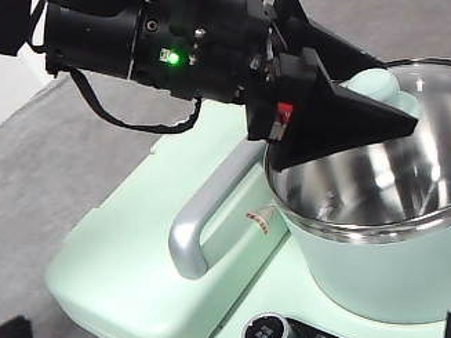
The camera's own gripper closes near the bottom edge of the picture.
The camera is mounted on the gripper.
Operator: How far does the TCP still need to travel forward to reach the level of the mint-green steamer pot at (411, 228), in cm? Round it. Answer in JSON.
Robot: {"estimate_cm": 20}
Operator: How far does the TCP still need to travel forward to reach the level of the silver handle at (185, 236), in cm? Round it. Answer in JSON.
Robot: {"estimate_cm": 28}
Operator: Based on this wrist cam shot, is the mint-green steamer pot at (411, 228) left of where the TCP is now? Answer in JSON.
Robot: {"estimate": false}
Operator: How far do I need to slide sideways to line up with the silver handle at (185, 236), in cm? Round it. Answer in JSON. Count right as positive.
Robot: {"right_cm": -4}
